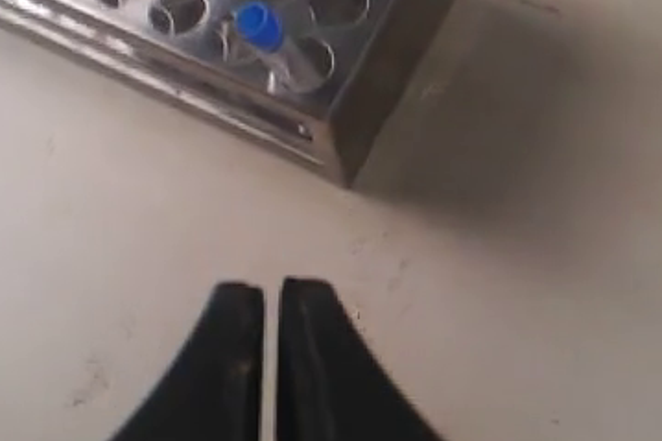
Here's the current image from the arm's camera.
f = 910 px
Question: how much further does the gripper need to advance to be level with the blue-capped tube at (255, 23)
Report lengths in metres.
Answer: 0.182

